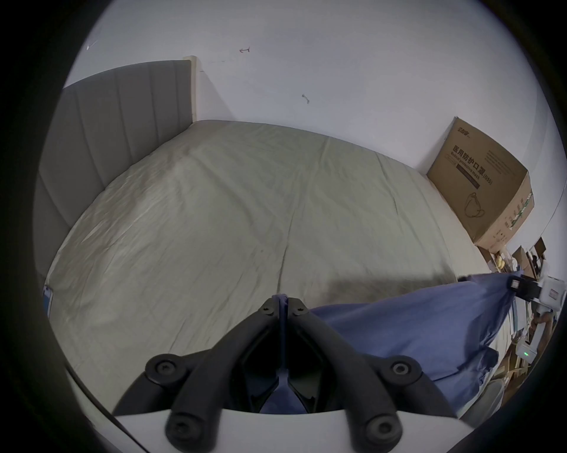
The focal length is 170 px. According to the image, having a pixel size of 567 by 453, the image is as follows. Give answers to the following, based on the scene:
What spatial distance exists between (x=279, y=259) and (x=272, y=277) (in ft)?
0.109

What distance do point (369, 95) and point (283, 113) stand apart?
456mm

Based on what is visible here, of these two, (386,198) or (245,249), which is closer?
(245,249)

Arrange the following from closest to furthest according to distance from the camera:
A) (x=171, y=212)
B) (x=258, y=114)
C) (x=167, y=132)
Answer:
(x=171, y=212)
(x=167, y=132)
(x=258, y=114)

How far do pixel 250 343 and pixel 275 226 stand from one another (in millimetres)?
246

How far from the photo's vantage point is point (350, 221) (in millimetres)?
346

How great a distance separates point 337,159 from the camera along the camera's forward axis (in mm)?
566

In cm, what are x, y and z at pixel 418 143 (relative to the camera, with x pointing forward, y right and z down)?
(71.1, 81.4, -50.6)

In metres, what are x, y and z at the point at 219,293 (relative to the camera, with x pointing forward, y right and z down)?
(0.207, -0.088, 0.091)

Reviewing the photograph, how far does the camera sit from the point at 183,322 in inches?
6.69

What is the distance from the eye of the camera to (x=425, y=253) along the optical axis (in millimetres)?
326

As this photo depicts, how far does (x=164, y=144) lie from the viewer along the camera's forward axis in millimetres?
497

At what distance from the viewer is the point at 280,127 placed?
738 millimetres

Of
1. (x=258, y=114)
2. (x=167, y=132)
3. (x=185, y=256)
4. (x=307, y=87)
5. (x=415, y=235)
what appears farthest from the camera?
(x=258, y=114)

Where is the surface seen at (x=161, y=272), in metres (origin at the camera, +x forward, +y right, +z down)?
(0.206, -0.186, 0.070)

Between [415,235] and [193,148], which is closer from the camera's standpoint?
[415,235]

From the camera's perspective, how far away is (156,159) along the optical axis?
1.348ft

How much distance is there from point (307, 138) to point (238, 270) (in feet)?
2.183

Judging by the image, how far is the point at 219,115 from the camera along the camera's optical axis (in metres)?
0.729

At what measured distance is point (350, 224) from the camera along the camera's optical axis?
34.1 cm

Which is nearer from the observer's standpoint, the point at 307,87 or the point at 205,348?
the point at 205,348

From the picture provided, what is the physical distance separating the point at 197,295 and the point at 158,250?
0.109 m

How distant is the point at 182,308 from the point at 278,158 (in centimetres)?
45.9
